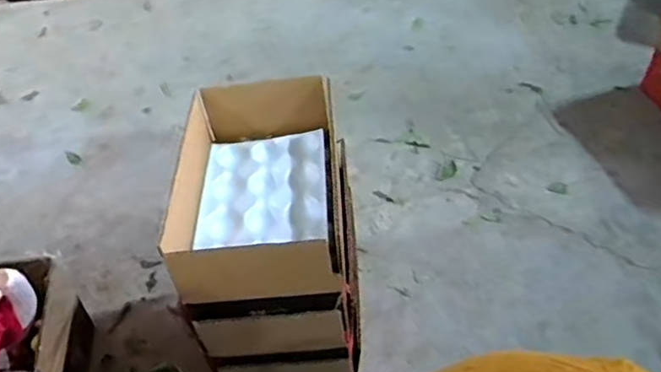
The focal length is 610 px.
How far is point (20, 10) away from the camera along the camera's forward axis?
1850 mm

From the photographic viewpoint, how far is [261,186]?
0.853 meters

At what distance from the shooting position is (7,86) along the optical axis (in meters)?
1.615

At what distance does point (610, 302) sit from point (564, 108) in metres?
0.489

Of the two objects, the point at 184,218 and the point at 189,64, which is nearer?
the point at 184,218

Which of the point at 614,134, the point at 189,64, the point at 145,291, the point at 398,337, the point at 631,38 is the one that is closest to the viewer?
the point at 398,337

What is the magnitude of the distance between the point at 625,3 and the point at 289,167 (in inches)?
45.18

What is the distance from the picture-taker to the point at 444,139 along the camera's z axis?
135.3 centimetres

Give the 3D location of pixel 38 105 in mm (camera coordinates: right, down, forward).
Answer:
(-749, -208, 1565)

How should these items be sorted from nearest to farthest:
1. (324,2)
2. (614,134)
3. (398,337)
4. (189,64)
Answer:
(398,337) < (614,134) < (189,64) < (324,2)

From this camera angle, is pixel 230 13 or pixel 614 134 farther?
pixel 230 13

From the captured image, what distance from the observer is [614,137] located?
128.5 centimetres

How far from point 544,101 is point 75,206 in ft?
3.515

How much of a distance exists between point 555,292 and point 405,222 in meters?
0.305

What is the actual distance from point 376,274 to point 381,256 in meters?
0.038

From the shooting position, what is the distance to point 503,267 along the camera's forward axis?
113.7cm

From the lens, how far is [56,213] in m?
1.321

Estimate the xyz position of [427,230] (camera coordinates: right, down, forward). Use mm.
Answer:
(189, 87, 1201)

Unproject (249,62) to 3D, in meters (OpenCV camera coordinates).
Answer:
(-0.209, -0.317, 1.580)

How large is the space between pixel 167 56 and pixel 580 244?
114.1cm

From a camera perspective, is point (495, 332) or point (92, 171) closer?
point (495, 332)

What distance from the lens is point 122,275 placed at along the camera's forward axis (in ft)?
3.922

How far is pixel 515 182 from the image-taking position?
1260 millimetres
